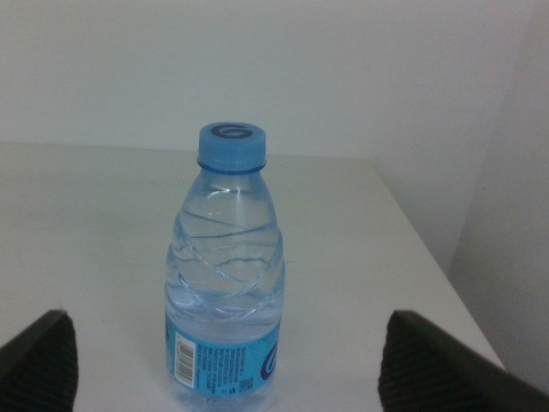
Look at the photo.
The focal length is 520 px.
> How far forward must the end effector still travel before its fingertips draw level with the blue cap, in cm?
12
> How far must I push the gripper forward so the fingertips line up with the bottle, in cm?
12
